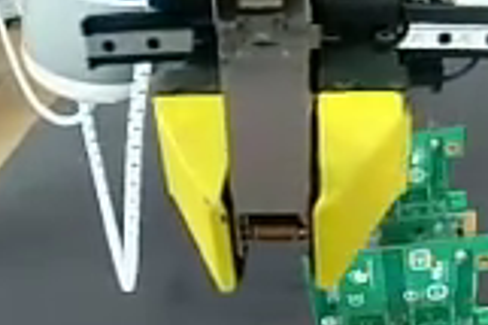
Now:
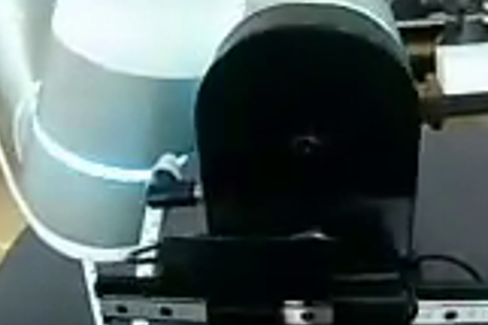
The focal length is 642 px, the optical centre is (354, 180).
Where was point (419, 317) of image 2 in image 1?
[411, 38]
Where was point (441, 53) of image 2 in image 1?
out of view
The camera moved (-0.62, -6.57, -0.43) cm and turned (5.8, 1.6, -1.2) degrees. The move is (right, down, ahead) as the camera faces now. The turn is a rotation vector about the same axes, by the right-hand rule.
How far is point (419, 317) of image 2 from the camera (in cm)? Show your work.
Match in image 1: (411, 38)
Lens distortion: small
Without the rotation = (411, 38) rotated by (-5.8, -1.6, 1.2) degrees = (394, 106)
Parallax in y = 106 − 317 = -211 px
Pixels from centre = 106 − 180 = -74 px
Depth = (focal length × move down − pixels from centre × move ahead) / parallax = (642 × (-6.57) − (-74) × (-0.43)) / (-211) = (-4217.94 − 31.82) / (-211) = -4249.76 / (-211) = 20.1 cm
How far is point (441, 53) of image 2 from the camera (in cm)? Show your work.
Match in image 1: out of view, so can't triangulate
Depth ≈ 250.0 cm
